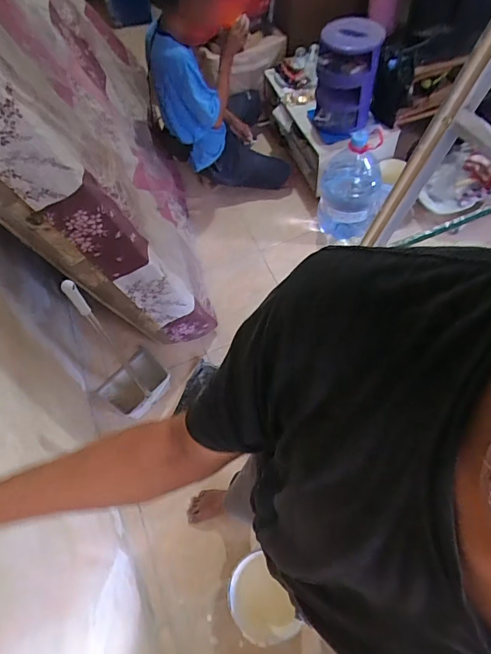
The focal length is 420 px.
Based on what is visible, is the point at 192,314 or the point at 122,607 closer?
the point at 122,607

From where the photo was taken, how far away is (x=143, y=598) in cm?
120.0

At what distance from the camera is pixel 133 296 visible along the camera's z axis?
1.275m

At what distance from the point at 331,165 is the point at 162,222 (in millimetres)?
674

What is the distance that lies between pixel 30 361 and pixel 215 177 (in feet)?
3.479

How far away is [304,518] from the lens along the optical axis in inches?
11.89

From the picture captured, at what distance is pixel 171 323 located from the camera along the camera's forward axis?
1.445 m

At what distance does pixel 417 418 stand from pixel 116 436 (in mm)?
329

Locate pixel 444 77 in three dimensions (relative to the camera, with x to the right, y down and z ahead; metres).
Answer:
(0.823, -1.037, 1.731)

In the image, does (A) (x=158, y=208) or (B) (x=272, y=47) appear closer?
(A) (x=158, y=208)

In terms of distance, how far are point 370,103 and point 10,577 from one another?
1761 millimetres

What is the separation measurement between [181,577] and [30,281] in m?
1.054

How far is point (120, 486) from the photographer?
0.435 metres

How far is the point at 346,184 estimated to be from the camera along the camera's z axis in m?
1.558

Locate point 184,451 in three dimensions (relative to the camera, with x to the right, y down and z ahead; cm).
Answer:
(-6.2, 12.7, 42.4)

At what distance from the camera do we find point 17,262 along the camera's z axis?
131.8 cm

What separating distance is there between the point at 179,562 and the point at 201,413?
1091mm

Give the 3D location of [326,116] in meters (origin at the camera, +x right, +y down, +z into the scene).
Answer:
(0.310, -0.807, 1.596)

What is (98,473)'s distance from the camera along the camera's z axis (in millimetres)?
428

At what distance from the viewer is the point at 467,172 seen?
1.603 m

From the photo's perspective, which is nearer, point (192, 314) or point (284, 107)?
point (192, 314)

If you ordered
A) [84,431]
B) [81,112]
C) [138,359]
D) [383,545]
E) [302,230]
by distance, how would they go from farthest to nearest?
[302,230]
[138,359]
[84,431]
[81,112]
[383,545]

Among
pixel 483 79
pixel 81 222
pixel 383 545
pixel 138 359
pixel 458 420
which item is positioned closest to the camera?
pixel 458 420
